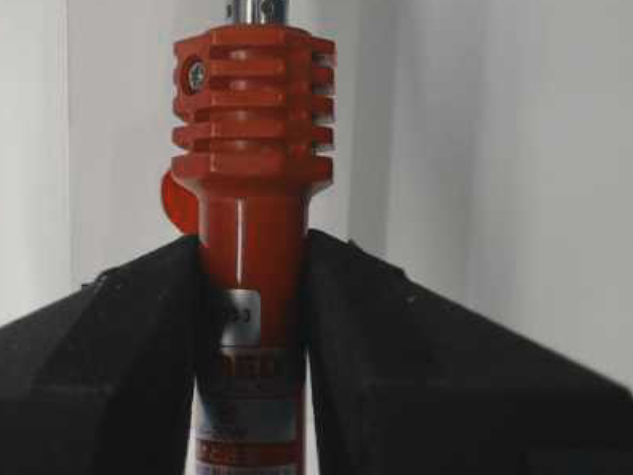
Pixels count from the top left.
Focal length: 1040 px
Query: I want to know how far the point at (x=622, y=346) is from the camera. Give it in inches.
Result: 10.5 in.
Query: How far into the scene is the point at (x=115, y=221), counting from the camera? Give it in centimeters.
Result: 20.5 cm.
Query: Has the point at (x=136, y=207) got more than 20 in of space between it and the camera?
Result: Nope.
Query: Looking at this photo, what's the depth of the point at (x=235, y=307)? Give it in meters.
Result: 0.148 m.
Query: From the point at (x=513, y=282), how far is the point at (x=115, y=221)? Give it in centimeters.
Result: 10.2 cm.
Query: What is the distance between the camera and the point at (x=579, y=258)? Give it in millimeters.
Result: 257 mm.
